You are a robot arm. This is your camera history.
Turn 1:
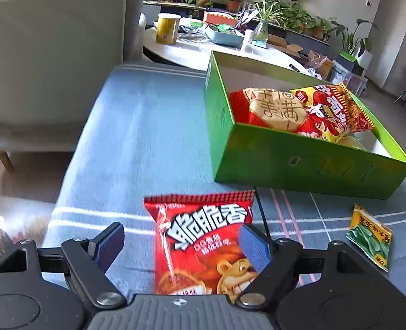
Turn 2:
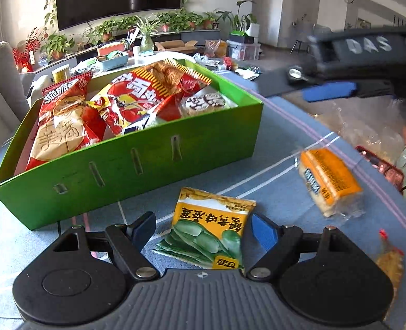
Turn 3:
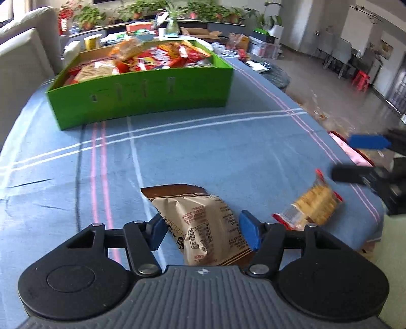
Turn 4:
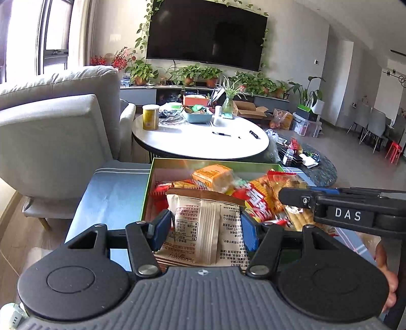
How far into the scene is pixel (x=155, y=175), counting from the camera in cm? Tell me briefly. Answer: Approximately 37.8 centimetres.
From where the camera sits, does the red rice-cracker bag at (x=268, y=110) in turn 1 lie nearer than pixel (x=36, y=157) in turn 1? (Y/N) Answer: Y
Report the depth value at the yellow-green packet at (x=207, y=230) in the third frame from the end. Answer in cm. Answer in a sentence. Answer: The camera is 14.2 centimetres from the yellow-green packet at (x=207, y=230) in the third frame from the end.
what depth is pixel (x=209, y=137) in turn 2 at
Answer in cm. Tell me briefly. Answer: Roughly 17.5 centimetres from the viewpoint.
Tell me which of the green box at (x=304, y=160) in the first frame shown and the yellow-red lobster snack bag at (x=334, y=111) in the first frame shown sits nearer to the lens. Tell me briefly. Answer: The green box sits closer.
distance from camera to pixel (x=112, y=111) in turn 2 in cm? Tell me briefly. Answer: Close to 19.7 centimetres.
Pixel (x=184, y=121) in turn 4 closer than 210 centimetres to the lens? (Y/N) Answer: Y
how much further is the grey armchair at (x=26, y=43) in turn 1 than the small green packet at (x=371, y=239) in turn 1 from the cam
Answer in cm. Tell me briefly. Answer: Around 13.4 centimetres, I think.
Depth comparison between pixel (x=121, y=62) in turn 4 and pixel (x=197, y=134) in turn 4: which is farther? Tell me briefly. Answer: Pixel (x=121, y=62) in turn 4 is the farther one.
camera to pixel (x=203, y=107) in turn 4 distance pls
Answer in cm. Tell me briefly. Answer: Somewhere near 115.0 centimetres.
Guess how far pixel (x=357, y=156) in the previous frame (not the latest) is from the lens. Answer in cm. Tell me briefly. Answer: Depth: 36.3 centimetres.
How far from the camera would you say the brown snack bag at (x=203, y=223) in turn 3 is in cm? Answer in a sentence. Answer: The brown snack bag at (x=203, y=223) in turn 3 sits about 12.8 centimetres away.
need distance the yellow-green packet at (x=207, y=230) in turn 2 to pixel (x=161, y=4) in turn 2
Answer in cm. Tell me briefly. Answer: Close to 277.3 centimetres.
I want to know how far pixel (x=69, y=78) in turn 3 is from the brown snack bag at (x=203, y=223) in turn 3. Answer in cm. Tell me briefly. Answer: ~34.0 centimetres
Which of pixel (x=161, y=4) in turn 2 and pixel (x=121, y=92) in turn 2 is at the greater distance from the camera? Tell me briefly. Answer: Pixel (x=161, y=4) in turn 2 is further away.
